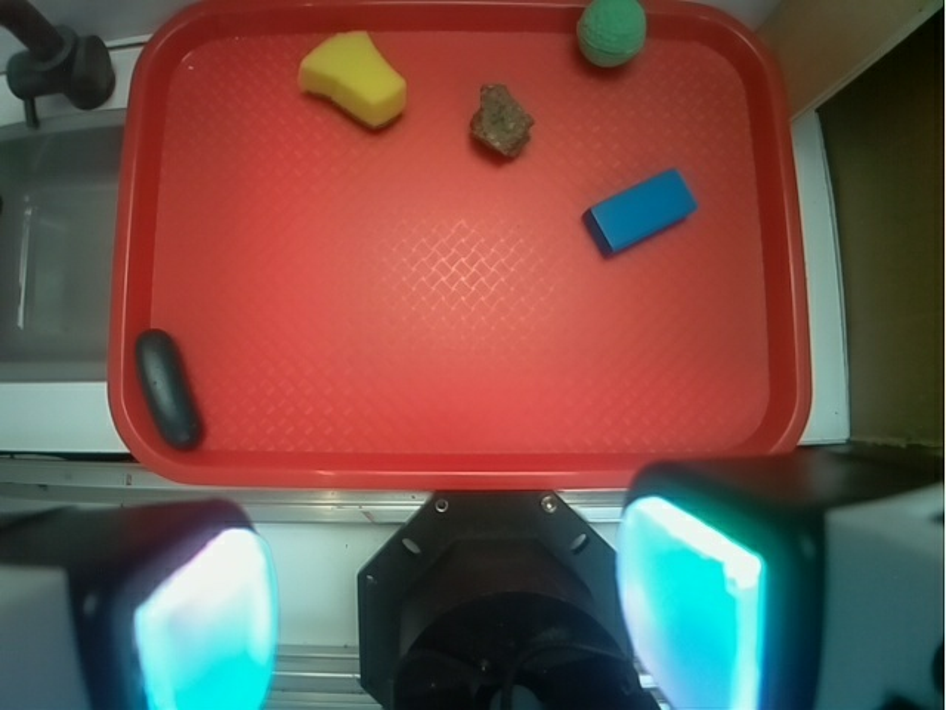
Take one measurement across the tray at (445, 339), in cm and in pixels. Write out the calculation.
Real size ≈ 40.8 cm
Edges: (116, 244), (801, 244)
Size in the image = 801 - 116 = 685 px
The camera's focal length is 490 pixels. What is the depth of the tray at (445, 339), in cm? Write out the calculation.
Depth = focal length * real size / size in the image = 490 * 40.8 / 685 = 29.2 cm
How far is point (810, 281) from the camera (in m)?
0.305
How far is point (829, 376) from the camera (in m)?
0.301
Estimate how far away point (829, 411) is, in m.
0.299
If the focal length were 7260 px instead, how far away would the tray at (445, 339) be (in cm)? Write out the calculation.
Depth = focal length * real size / size in the image = 7260 * 40.8 / 685 = 432.4 cm
